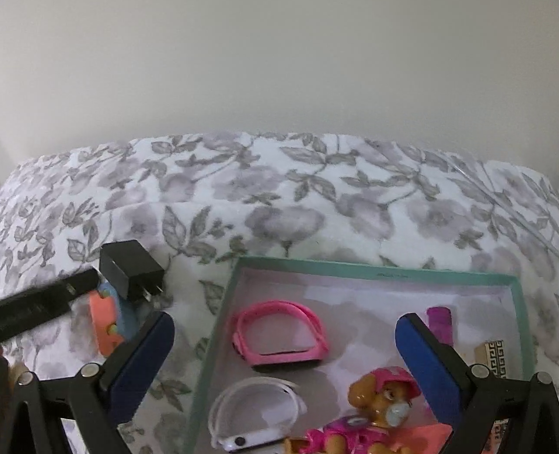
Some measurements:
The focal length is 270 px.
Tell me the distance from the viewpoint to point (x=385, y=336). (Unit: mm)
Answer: ~170 millimeters
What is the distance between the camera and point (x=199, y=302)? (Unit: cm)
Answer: ~20.6 centimeters
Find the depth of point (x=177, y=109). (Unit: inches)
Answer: ~14.8 inches
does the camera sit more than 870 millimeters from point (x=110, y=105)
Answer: nope
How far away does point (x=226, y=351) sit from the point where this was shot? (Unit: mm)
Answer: ~168 millimeters
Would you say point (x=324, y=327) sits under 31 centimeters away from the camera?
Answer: yep
